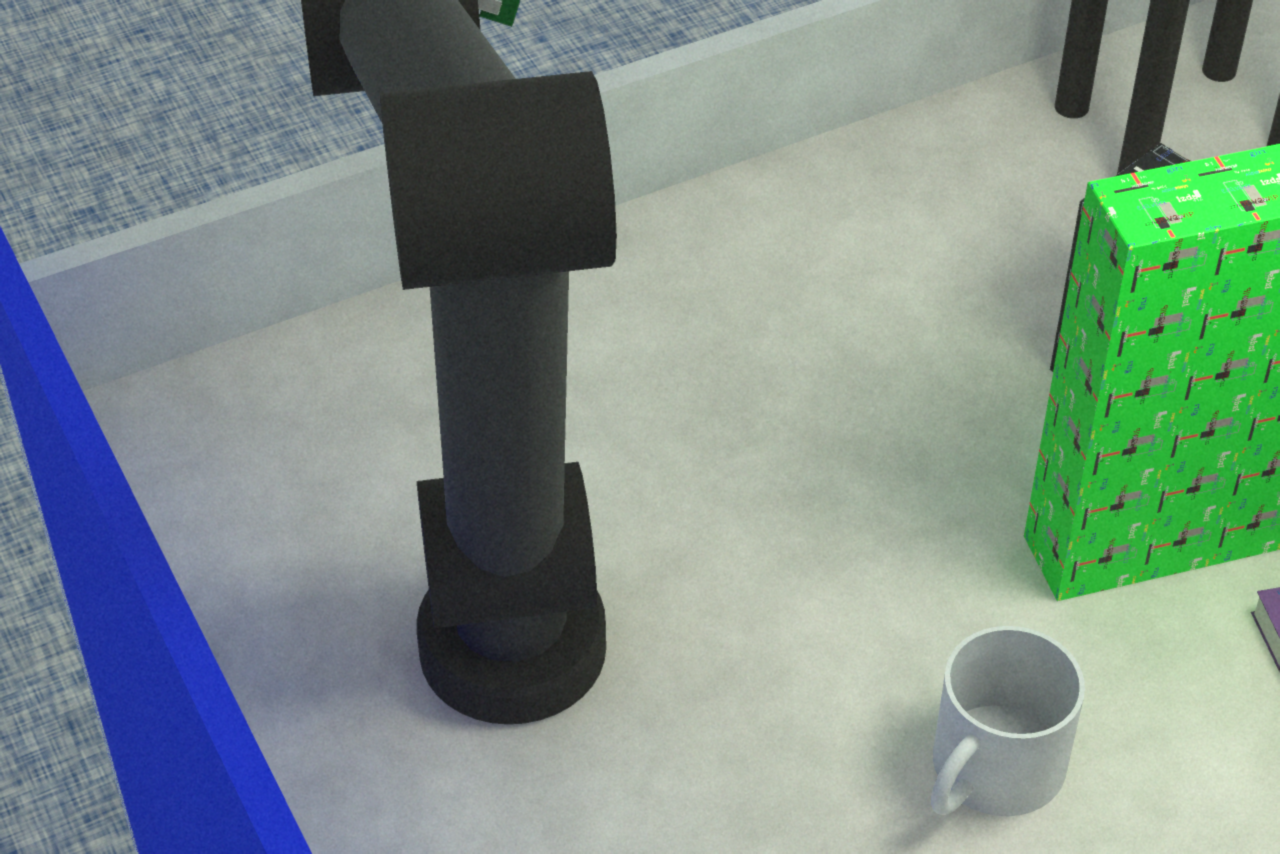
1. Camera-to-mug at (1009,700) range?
Approximately 4.8 feet.
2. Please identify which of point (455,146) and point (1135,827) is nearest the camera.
Point (455,146).
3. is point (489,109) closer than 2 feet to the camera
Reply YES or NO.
NO.
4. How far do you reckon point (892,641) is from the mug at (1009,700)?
Approximately 0.3 feet.
